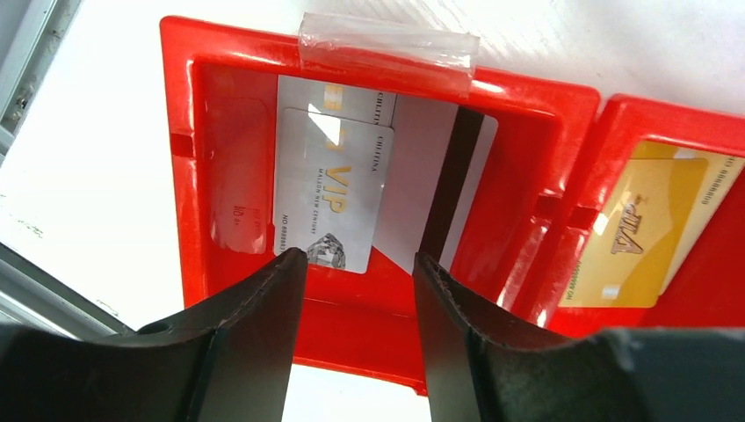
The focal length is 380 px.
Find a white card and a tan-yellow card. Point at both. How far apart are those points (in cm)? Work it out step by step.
White card: pixel (332, 149), depth ≈ 19.1 cm
Tan-yellow card: pixel (619, 276), depth ≈ 20.1 cm
Gap in the image plane ≈ 16.6 cm
Depth gap = 20.1 - 19.1 = 1.0 cm
Total distance = √(gap in the image plane² + depth gap²) = √(16.6² + 1.0²) = 16.6 cm
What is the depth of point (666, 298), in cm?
20.6
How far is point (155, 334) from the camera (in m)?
0.069
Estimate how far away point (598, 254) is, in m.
0.196
